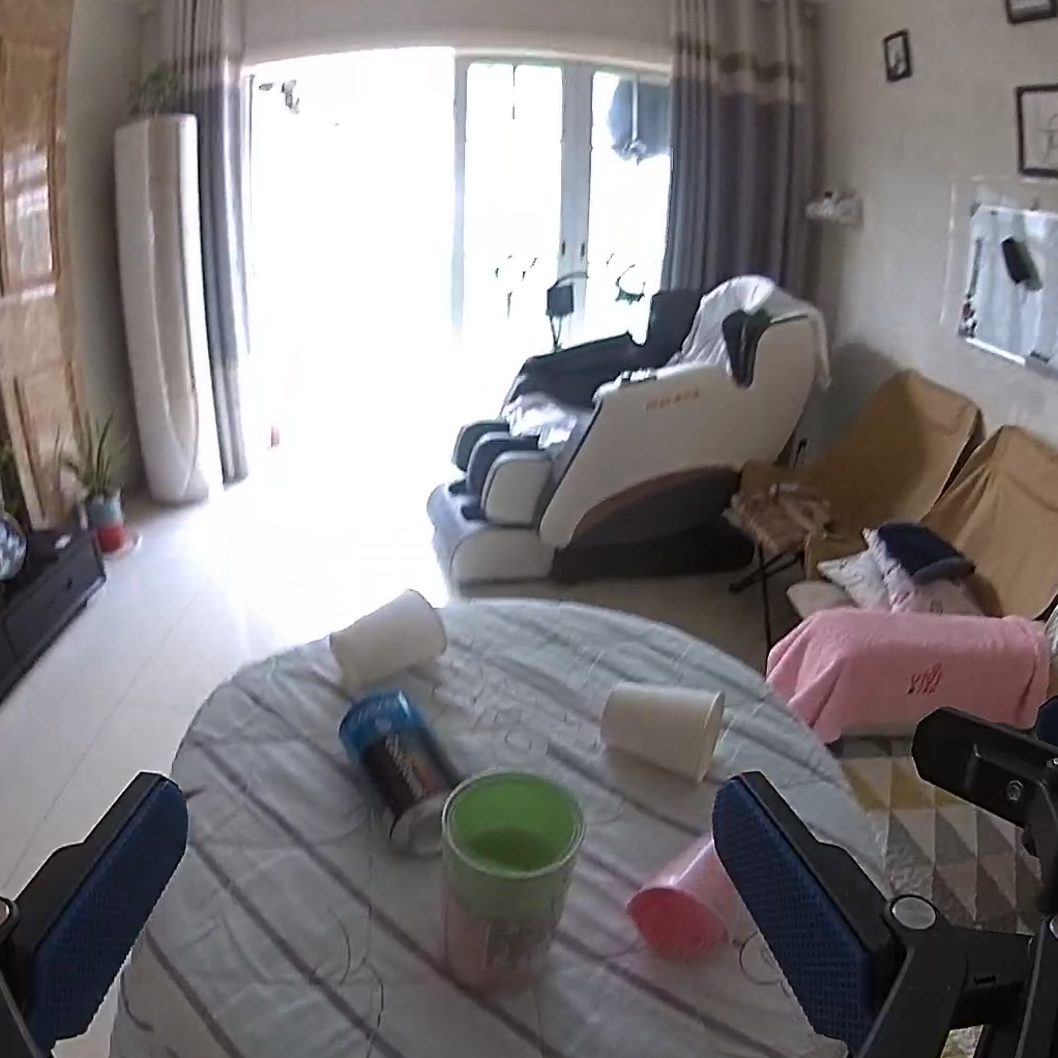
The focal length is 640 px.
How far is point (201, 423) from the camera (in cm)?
263.3
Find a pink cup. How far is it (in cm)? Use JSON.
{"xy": [686, 909], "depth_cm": 32.0}
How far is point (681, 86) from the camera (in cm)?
188.1
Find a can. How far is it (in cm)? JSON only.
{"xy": [387, 736], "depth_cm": 43.6}
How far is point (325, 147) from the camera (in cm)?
268.8
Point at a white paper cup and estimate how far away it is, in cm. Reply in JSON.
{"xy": [669, 727], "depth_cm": 45.5}
